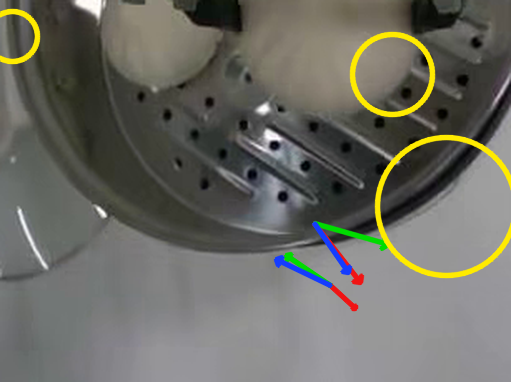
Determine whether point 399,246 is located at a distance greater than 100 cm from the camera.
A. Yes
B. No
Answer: B.
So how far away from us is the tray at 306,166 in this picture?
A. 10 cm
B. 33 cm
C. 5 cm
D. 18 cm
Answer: B.
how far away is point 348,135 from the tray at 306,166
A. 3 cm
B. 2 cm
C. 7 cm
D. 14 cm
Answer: A.
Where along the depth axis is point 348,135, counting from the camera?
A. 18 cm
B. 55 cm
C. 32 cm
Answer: C.
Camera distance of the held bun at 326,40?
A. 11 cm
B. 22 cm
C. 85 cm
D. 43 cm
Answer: B.
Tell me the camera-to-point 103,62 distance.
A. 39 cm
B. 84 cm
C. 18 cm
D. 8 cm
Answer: A.
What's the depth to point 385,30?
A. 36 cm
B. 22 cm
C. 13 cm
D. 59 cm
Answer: B.
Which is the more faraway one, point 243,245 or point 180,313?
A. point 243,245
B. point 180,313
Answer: B.
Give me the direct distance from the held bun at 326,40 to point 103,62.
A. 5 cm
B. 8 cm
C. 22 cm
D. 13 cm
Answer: C.
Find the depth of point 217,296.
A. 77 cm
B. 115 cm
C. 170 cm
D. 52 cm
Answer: D.
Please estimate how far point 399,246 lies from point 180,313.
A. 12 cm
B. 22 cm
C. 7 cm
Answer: B.
